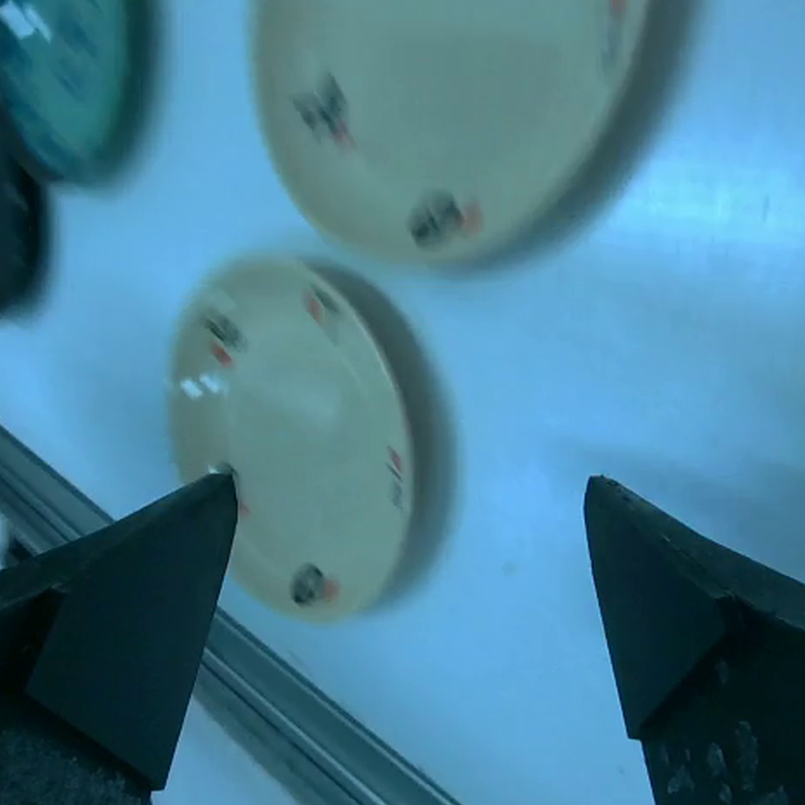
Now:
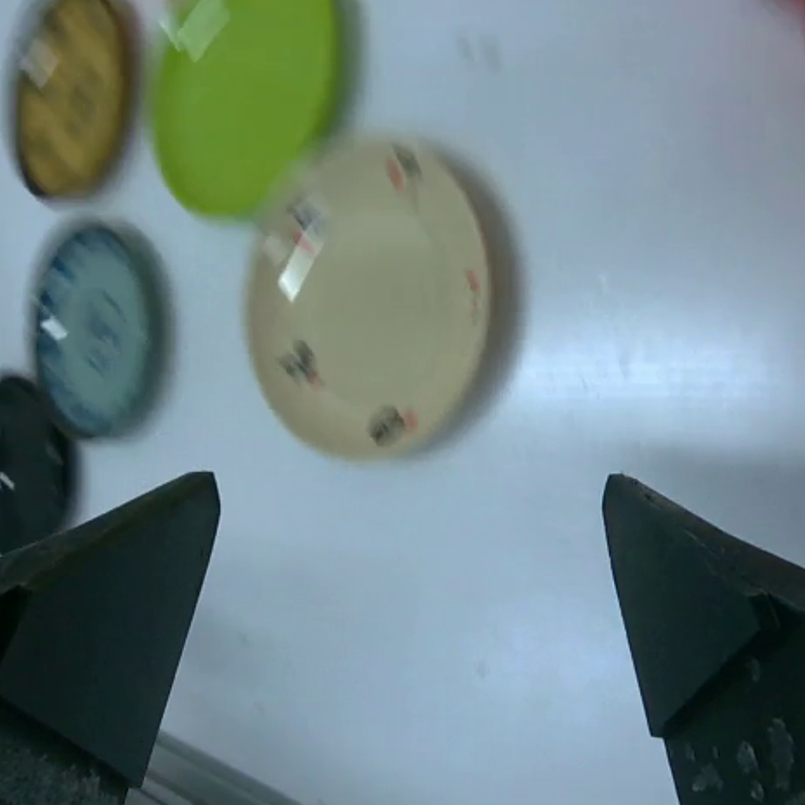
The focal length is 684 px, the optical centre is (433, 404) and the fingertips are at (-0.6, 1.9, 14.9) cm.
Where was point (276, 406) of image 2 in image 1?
[284, 171]
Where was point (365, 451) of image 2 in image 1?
[397, 247]
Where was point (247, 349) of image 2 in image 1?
[252, 82]
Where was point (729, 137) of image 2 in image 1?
out of view
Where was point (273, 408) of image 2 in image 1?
[279, 173]
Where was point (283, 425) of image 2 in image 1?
[290, 197]
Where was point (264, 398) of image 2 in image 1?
[269, 157]
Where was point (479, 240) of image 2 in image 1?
out of view
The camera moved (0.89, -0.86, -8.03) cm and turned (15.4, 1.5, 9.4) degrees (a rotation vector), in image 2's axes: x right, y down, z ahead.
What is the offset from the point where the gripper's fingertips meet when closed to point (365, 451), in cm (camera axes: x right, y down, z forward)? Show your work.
In image 1: (397, 247)
Lens distortion: small
With the camera's turn undone = (397, 247) rotated by (-15.4, -1.5, -9.4) degrees = (370, 442)
Disparity in y = 442 - 451 = -9 px, too small to triangulate
Estimated depth ≈ 32.0 cm
Right of the camera = (x - centre x) * depth / focal length = (365 - 433) * 32.0 / 684 = -3.2 cm
Down from the camera = (y - centre y) * depth / focal length = (451 - 404) * 32.0 / 684 = 2.2 cm
From the fingertips = (right, down, depth) - fingertips = (-3.2, 2.2, 32.0) - (-0.6, 1.9, 14.9) = (-2.6, 0.3, 17.1) cm
If I closed now, would that point be between the fingertips? no
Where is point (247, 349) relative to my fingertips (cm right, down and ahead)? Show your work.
In image 1: (252, 82)
Lens distortion: small
With the camera's turn undone = (252, 82) rotated by (-15.4, -1.5, -9.4) degrees = (215, 315)
Disparity in y = 315 - 349 = -34 px
Pixels from centre = 315 - 404 = -89 px
Depth = (focal length * move down - pixels from centre * move ahead) / disparity = (684 * (-0.86) - (-89) * (-8.03)) / (-34) = (-588.24 - 714.67) / (-34) = -1302.91 / (-34) = 38.3 cm
Right of the camera = (x - centre x) * depth / focal length = (247 - 433) * 38.3 / 684 = -10.4 cm
Down from the camera = (y - centre y) * depth / focal length = (349 - 404) * 38.3 / 684 = -3.1 cm
From the fingertips = (right, down, depth) - fingertips = (-10.4, -3.1, 38.3) - (-0.6, 1.9, 14.9) = (-9.8, -5.0, 23.4) cm
If I closed now, would that point be between the fingertips? no
